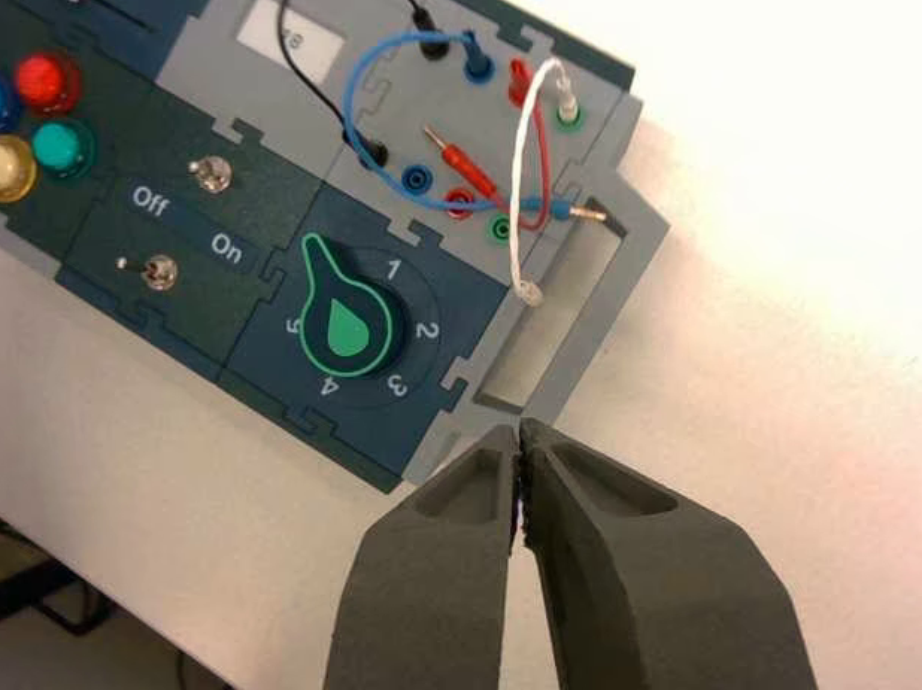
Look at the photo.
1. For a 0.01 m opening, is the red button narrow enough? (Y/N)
N
